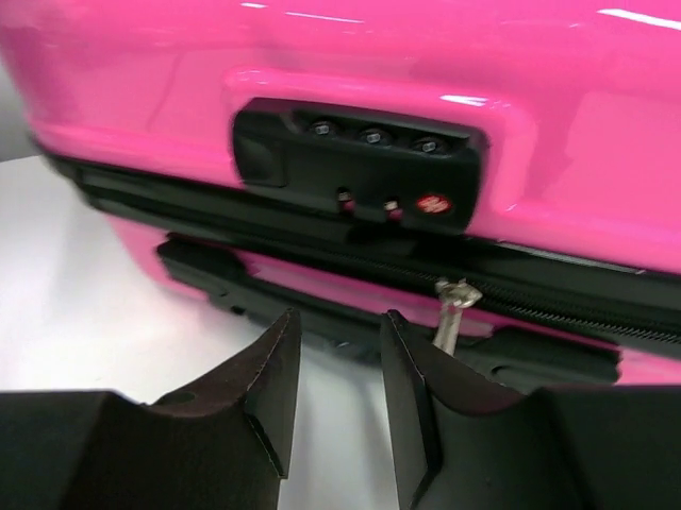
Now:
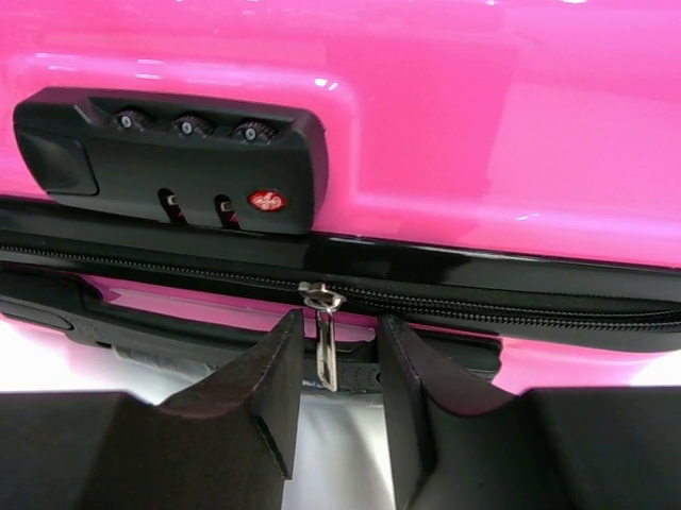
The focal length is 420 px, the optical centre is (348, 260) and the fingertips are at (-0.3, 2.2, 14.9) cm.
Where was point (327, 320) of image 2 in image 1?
[452, 313]
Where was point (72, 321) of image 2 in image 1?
[229, 289]
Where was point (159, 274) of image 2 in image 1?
[310, 257]
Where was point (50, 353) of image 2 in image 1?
[182, 313]
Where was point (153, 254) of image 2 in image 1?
[314, 240]
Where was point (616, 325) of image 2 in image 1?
out of view
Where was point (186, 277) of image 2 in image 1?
[335, 263]
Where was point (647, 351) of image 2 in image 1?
out of view
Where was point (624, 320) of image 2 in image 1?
out of view
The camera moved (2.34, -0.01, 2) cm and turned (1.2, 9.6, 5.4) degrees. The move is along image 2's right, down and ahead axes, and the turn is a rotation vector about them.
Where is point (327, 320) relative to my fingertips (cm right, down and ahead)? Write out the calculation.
Same point in image 1: (452, 313)
Lens distortion: small
With the camera's turn undone = (452, 313) rotated by (-1.2, -9.6, -5.4) degrees = (385, 314)
Parallax in x = 385 − 327 = 58 px
Pixels from centre = 385 − 348 = 37 px
Depth = (focal length × move right − pixels from centre × move ahead) ÷ parallax = (420 × 2.34 − 37 × 2) ÷ 58 = (982.8 − 74) ÷ 58 = 908.8 ÷ 58 = 15.7 cm
Right of the camera = (x − centre x) × depth ÷ focal length = (327 − 348) × 15.7 ÷ 420 = -0.8 cm
Down from the camera = (y − centre y) × depth ÷ focal length = (320 − 260) × 15.7 ÷ 420 = 2.2 cm
From the fingertips = (right, down, depth) − fingertips = (-0.8, 2.2, 15.7) − (-0.3, 2.2, 14.9) = (-0.5, 0.0, 0.8) cm
Between the fingers? yes
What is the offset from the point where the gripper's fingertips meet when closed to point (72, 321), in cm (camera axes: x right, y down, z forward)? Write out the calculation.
Same point in image 1: (229, 289)
Lens distortion: small
With the camera's turn undone = (229, 289) rotated by (-1.2, -9.6, -5.4) degrees = (152, 315)
Parallax in x = 152 − 72 = 80 px
Pixels from centre = 152 − 348 = -196 px
Depth = (focal length × move right − pixels from centre × move ahead) ÷ parallax = (420 × 2.34 − (-196) × 2) ÷ 80 = (982.8 − (-392)) ÷ 80 = 1374.8 ÷ 80 = 17.2 cm
Right of the camera = (x − centre x) × depth ÷ focal length = (72 − 348) × 17.2 ÷ 420 = -11.3 cm
Down from the camera = (y − centre y) × depth ÷ focal length = (321 − 260) × 17.2 ÷ 420 = 2.5 cm
From the fingertips = (right, down, depth) − fingertips = (-11.3, 2.5, 17.2) − (-0.3, 2.2, 14.9) = (-11.0, 0.3, 2.3) cm
Between the fingers? no
